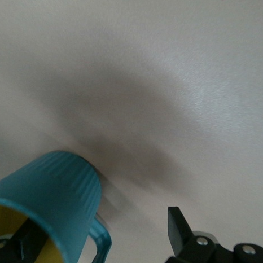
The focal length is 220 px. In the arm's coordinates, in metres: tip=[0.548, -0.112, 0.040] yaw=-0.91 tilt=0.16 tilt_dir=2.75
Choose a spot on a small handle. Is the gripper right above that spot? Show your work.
Small handle: pixel (102, 240)
Spot straight below the gripper: (116, 187)
Error right in the picture ≈ -0.015 m
Error up in the picture ≈ -0.055 m
Picture right, in the arm's axes = (cos(yaw), sin(yaw)) = (cos(-0.91), sin(-0.91)) = (0.614, -0.790)
Picture up, in the arm's axes = (-sin(yaw), cos(yaw)) = (0.790, 0.614)
Move = error right * picture right + error up * picture up = -0.015 * (0.614, -0.790) + (-0.055) * (0.790, 0.614) = (-0.053, -0.022) m
New position = tip + move = (0.548, -0.112) + (-0.053, -0.022) = (0.495, -0.134) m
Length of the move = sqrt((-0.053)^2 + (-0.022)^2) = 0.057 m
Lined up (within 0.02 m)? 0.057 >= 0.02, so no
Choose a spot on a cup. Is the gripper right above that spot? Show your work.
Cup: pixel (53, 188)
Spot straight below the gripper: (116, 187)
Error right in the picture ≈ -0.032 m
Error up in the picture ≈ 0.027 m
Picture right, in the arm's axes = (cos(yaw), sin(yaw)) = (cos(-0.91), sin(-0.91)) = (0.614, -0.790)
Picture up, in the arm's axes = (-sin(yaw), cos(yaw)) = (0.790, 0.614)
Move = error right * picture right + error up * picture up = -0.032 * (0.614, -0.790) + 0.027 * (0.790, 0.614) = (0.002, 0.042) m
New position = tip + move = (0.548, -0.112) + (0.002, 0.042) = (0.550, -0.070) m
Length of the move = sqrt(0.002^2 + 0.042^2) = 0.042 m
Lined up (within 0.02 m)? 0.042 >= 0.02, so no
